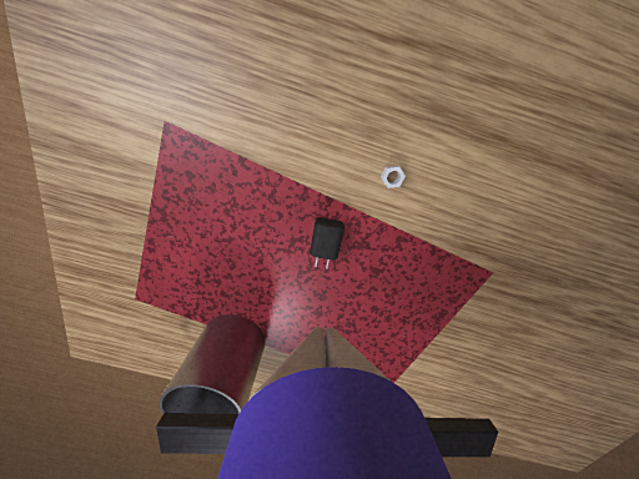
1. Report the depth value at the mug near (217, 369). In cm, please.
About 25.8 cm
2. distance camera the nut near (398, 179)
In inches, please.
About 9.5 in
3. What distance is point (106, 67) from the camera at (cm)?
About 21.8 cm
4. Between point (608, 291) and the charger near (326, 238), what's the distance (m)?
About 0.345 m
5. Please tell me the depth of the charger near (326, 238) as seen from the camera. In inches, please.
About 9.9 in
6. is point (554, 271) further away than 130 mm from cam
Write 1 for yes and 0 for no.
1
